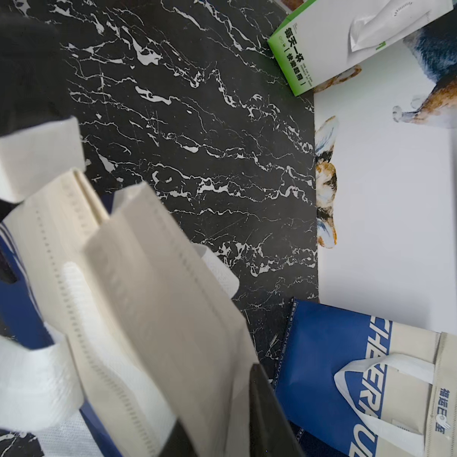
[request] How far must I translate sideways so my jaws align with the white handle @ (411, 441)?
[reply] 23.0 centimetres to the right
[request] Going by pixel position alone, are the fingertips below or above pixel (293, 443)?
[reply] above
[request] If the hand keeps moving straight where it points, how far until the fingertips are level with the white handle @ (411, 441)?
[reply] about 12.1 centimetres
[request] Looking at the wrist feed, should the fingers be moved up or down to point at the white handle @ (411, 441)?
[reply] down
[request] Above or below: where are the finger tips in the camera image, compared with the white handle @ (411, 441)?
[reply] above
